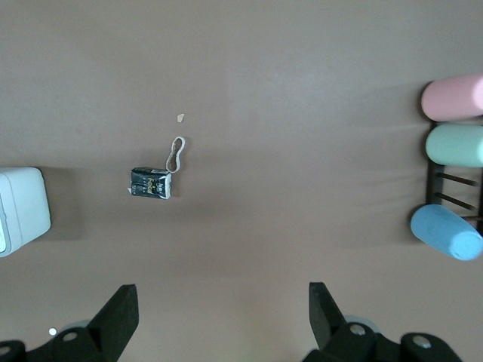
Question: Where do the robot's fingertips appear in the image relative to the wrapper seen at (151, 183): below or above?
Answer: In the image, the robot's fingertips are below the wrapper seen at (151, 183).

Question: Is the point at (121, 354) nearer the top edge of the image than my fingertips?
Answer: No.

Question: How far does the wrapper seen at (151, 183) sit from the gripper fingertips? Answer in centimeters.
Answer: My estimate: 43.2cm.

